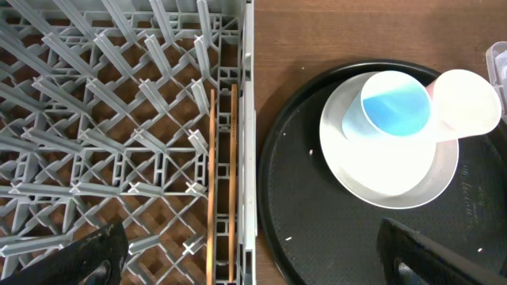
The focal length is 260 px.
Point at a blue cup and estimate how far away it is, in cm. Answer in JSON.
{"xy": [388, 114], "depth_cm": 30.9}
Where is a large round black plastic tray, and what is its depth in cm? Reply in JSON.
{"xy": [321, 224], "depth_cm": 32.4}
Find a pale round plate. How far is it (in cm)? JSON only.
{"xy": [397, 174], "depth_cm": 34.3}
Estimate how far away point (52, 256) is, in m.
0.067
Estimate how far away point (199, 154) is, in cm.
32.3
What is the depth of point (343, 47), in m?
0.393
